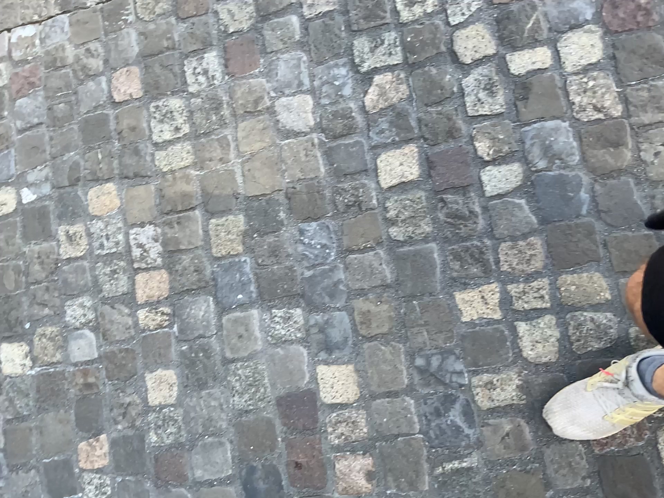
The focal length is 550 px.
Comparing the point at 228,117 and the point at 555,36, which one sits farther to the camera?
the point at 228,117

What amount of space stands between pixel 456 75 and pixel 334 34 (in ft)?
1.01

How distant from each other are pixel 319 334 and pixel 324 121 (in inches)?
19.2

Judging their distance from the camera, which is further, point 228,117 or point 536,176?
point 228,117

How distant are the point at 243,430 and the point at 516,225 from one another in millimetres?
743

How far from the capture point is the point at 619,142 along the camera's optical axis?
1120mm

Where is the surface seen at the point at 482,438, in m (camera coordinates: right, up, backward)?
(0.31, -0.38, -1.11)

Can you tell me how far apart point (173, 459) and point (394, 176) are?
2.68ft

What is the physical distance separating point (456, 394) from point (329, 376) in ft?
0.89

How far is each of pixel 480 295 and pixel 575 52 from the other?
55 cm

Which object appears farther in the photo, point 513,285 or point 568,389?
point 513,285

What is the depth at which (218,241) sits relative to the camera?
1.31m

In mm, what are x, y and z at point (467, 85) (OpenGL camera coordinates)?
(299, 357, -1211)

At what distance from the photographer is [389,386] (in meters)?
1.17

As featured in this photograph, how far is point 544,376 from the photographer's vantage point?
43.2 inches

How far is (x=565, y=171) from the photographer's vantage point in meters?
1.14

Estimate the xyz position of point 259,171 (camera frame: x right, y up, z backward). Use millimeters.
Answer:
(-169, 182, -1307)

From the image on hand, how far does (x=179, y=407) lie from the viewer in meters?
1.28

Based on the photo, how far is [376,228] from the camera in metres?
1.22

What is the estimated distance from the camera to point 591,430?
1032mm

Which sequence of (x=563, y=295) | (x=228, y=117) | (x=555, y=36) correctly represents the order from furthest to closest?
1. (x=228, y=117)
2. (x=555, y=36)
3. (x=563, y=295)

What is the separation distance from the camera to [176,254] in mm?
1336

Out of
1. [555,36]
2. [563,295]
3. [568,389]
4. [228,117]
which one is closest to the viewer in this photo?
[568,389]
